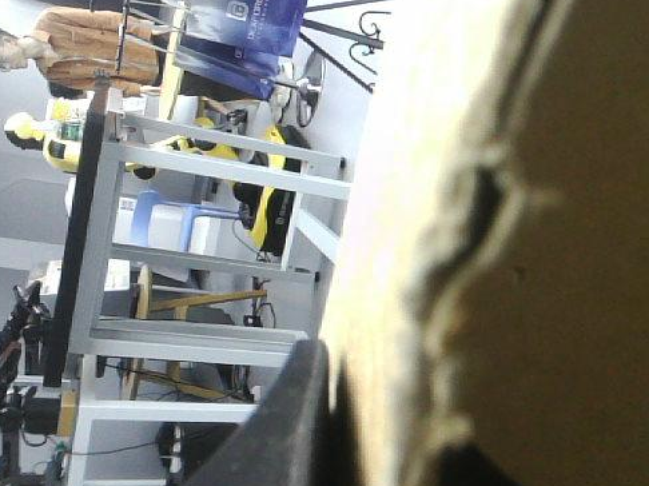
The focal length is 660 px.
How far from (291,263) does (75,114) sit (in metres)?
0.98

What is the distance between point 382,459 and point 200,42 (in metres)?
2.19

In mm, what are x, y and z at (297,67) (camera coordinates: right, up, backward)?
(-135, 870, -3238)

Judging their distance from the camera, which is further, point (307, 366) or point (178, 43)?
point (178, 43)

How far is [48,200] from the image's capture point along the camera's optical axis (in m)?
4.41

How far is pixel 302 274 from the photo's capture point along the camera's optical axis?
8.654ft

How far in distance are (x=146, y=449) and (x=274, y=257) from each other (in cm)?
90.5

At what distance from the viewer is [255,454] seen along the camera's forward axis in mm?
81

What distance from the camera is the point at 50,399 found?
150.8 cm

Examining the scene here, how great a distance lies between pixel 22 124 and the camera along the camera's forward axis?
292.8 centimetres

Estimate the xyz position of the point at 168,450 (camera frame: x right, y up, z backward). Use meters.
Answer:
(-0.605, -0.810, -2.655)

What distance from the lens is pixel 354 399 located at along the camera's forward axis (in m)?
0.09

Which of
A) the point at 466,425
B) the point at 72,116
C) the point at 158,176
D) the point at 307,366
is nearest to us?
the point at 466,425

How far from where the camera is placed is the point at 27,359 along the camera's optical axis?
1.67m

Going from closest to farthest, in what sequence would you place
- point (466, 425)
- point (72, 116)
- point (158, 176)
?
point (466, 425)
point (72, 116)
point (158, 176)

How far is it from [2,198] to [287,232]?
2595 mm

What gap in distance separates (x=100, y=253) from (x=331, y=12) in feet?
4.67

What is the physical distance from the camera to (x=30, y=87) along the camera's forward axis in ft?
13.88

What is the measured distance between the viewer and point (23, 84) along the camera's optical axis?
13.856 ft

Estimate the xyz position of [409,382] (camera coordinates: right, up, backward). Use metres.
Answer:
(0.010, -0.017, -0.080)

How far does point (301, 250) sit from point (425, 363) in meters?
2.56

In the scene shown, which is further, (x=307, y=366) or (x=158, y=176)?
(x=158, y=176)

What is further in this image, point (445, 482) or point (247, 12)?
point (247, 12)
